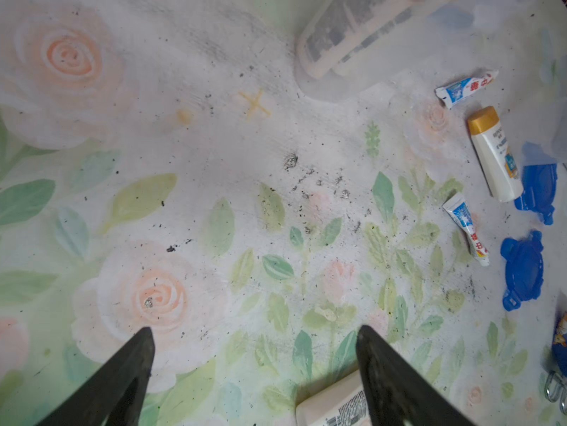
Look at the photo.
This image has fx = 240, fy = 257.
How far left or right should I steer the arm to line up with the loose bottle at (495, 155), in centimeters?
right 30.9 centimeters
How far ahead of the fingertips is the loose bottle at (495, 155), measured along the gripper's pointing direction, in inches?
approx. 9.5 inches
